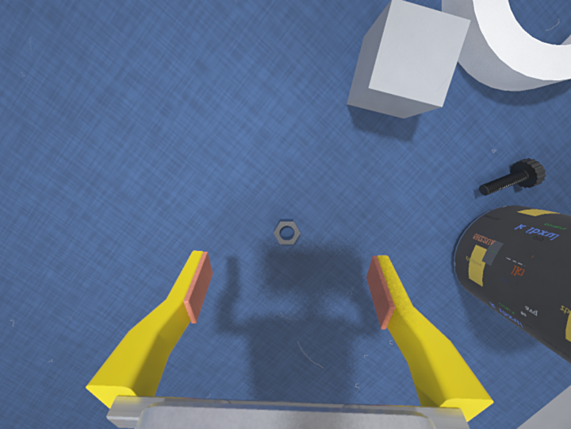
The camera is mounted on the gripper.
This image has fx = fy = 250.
**Question:** Estimate, in the real 3D scene, the distance from the nut @ (290,237) to the bolt @ (520,175). (in meters) Round it.
**Answer:** From the nut @ (290,237) to the bolt @ (520,175) it is 0.16 m.

**Question:** Which is closer to where the photo was taken from, the cube @ (407,59) or the bolt @ (520,175)?
**Answer:** The cube @ (407,59) and the bolt @ (520,175) differ in depth, and the closer of them is the cube.

**Question:** How much distance separates the camera from the nut @ (290,237) in meters? Round it.
**Answer:** Looking through the camera, the nut @ (290,237) is about 0.18 m away.

